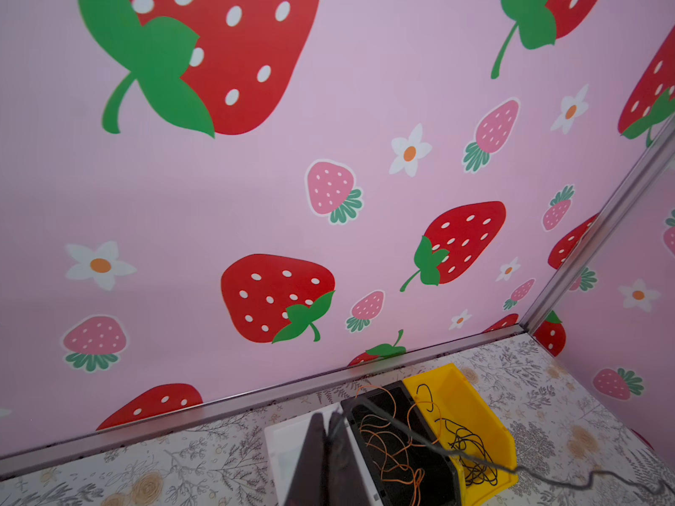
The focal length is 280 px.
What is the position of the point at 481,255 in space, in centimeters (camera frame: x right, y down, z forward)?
(28.4, 0.7, 57.3)

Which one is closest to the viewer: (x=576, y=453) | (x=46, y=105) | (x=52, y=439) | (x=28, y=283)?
(x=46, y=105)

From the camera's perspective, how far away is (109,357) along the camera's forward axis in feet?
1.216

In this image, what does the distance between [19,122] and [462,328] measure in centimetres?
79.2

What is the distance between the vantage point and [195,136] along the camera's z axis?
0.910 feet

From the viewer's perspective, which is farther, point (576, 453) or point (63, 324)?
point (576, 453)

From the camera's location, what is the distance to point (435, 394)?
0.560 m

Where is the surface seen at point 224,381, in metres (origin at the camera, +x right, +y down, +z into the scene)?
(-0.200, 0.212, 0.484)

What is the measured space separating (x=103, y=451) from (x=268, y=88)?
529 mm

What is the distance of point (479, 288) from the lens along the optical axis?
2.092 feet

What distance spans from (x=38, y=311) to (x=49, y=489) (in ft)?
0.813

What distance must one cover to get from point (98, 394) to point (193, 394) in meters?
0.132

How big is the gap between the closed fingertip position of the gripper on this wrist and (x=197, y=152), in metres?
0.280

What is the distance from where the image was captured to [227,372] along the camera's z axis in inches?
18.74

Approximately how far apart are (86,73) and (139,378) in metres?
0.374

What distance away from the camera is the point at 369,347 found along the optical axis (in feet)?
1.960

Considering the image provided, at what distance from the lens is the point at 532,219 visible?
0.568m

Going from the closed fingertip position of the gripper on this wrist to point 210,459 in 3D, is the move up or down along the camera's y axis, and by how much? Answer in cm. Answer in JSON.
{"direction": "down", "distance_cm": 24.1}

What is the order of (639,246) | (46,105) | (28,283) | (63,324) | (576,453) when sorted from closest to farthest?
1. (46,105)
2. (28,283)
3. (63,324)
4. (576,453)
5. (639,246)

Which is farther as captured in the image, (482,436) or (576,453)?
(576,453)

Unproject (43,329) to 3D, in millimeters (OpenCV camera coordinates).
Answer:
(-344, 83, 315)

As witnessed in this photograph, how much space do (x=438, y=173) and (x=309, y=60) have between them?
0.761 ft

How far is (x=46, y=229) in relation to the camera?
0.267 meters

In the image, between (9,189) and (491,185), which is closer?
(9,189)

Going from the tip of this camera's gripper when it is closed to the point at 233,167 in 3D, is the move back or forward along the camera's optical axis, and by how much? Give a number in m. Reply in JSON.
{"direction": "forward", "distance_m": 0.215}

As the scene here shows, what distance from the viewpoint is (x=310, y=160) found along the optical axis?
0.336 m

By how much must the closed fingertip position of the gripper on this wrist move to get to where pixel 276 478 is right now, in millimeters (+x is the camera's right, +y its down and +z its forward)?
(-75, 217, 258)
